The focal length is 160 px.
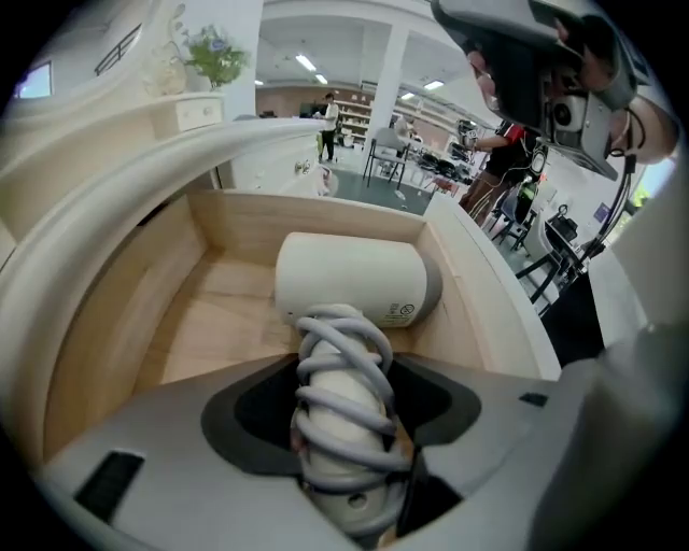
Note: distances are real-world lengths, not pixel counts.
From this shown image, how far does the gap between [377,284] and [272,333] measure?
10.0 centimetres

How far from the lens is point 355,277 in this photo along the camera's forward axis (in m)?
0.096

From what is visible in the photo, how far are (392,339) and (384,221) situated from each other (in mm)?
112

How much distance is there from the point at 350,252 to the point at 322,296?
32mm

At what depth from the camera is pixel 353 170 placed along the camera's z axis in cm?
248.6

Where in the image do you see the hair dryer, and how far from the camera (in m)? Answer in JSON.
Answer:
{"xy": [350, 283], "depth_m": 0.096}

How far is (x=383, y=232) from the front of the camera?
0.507 feet

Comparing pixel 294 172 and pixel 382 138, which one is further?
pixel 382 138

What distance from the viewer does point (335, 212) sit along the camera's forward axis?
0.471 feet

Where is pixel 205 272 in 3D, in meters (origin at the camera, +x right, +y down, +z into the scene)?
(-0.159, -0.004, 0.155)

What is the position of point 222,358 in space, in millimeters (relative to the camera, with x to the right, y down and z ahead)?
(-101, 69, 109)

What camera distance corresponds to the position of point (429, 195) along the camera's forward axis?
7.777 feet

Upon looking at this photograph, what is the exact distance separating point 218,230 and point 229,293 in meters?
0.077

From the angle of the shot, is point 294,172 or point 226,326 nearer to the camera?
point 226,326

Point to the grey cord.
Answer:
(342,371)

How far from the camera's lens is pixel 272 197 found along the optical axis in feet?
0.445

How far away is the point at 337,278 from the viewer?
96mm

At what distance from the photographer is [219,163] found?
103 mm

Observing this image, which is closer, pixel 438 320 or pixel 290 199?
pixel 438 320

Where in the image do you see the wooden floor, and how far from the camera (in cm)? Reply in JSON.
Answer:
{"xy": [216, 313], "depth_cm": 13.2}
